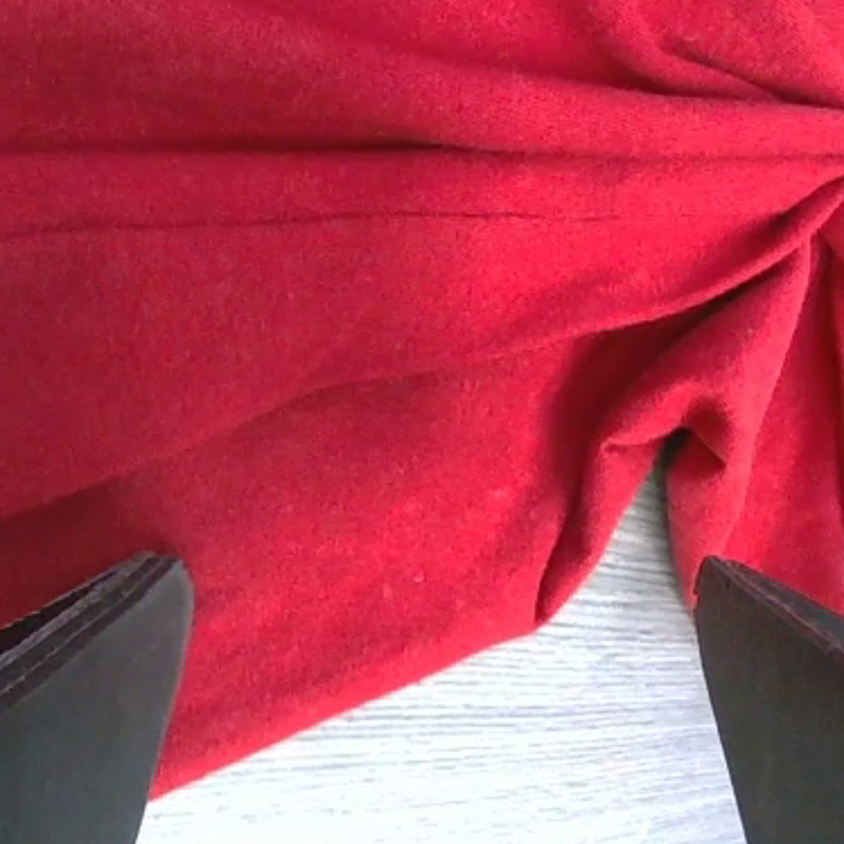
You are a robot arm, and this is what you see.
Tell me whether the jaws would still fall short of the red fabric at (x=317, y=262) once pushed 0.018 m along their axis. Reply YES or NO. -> YES.
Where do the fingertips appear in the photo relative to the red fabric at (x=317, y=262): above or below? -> Below.
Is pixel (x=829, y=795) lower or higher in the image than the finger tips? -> Lower.
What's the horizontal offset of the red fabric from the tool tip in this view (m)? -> Left by 0.020 m.
